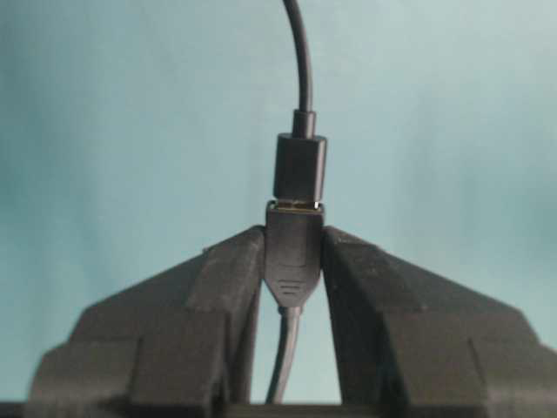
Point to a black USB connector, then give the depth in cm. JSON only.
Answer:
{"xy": [295, 248], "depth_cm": 15.8}

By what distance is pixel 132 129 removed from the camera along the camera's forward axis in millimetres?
201

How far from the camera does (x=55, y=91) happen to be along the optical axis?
186 mm

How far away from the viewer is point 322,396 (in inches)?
9.89

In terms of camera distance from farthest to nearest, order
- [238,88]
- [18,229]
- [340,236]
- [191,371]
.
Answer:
[238,88] > [18,229] > [340,236] > [191,371]

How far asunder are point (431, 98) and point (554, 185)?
0.393ft

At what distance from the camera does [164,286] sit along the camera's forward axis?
92 mm

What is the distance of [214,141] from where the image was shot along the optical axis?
8.59 inches

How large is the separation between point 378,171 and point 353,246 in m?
0.14

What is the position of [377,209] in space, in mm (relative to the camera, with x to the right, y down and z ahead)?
(52, 2, 264)

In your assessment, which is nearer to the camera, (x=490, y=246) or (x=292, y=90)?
(x=292, y=90)

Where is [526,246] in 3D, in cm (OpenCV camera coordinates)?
(15.2, 2.4, 32.6)

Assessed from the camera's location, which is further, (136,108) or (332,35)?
(332,35)

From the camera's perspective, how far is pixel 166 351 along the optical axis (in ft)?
0.23

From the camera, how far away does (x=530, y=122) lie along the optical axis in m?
0.33

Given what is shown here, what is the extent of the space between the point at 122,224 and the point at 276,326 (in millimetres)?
80

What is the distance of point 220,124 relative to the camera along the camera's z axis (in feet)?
0.72

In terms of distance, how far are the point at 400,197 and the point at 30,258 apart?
6.68 inches
